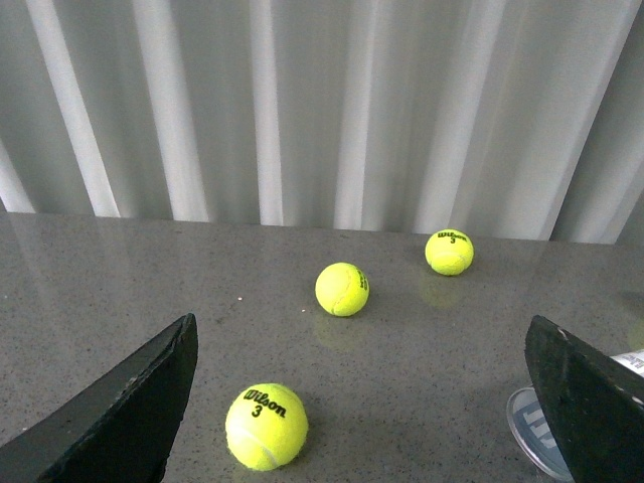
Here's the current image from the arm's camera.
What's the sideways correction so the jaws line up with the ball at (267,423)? Left by 51 mm
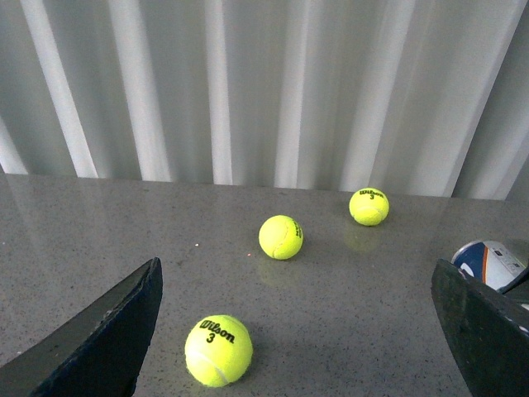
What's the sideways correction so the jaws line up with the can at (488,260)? Right by 209 mm
